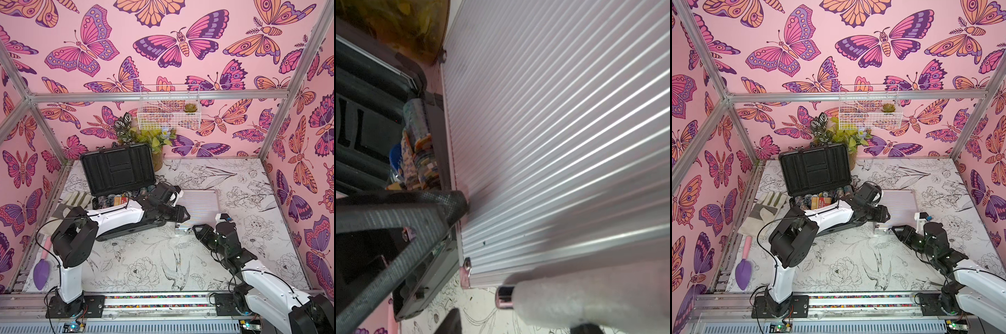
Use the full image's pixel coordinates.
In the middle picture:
Distance from the fingertips to the silvery ribbed case seen at (641,129): 81 millimetres.
